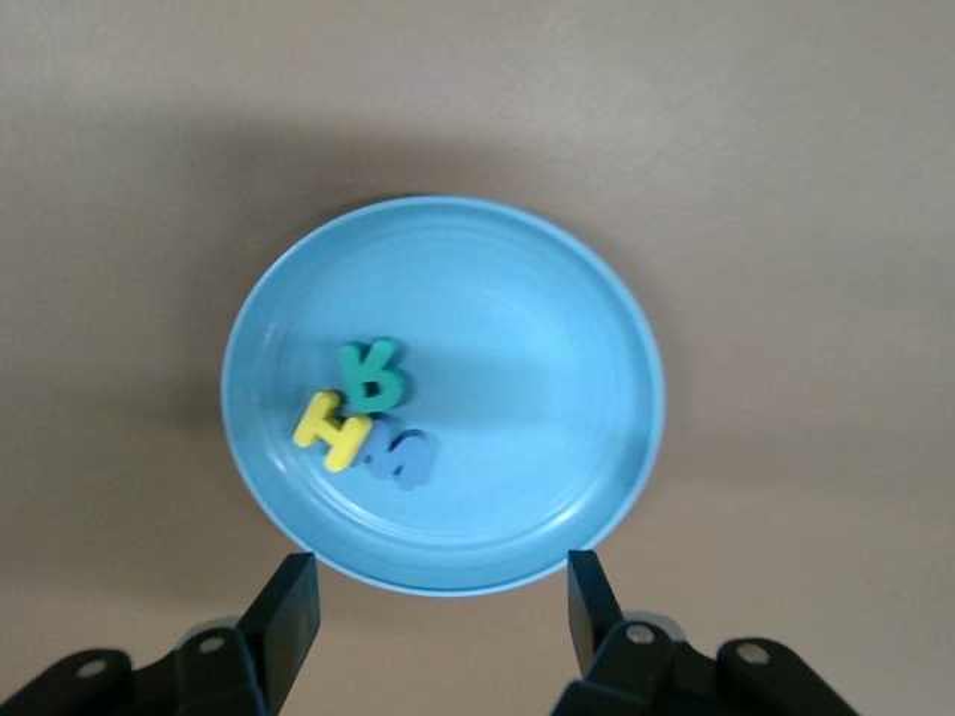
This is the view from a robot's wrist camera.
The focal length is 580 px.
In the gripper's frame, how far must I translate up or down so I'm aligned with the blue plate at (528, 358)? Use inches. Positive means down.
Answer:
-1.9
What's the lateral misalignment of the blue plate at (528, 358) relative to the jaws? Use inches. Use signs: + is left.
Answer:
-1.4
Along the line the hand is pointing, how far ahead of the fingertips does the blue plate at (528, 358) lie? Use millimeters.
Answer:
112
